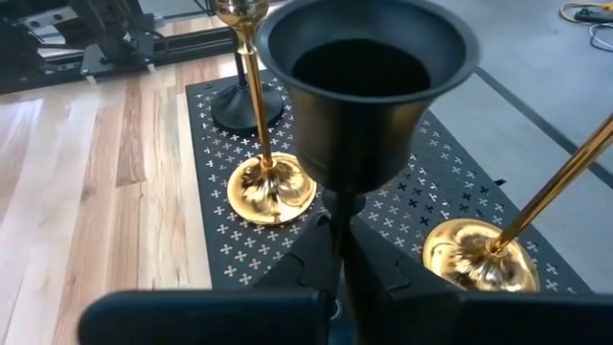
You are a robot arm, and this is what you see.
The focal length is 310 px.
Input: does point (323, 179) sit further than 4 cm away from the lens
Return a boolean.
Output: true
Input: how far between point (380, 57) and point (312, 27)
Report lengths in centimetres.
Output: 2.1 cm
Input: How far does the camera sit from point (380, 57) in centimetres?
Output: 8.6 cm
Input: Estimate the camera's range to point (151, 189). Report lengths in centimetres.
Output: 40.6 cm
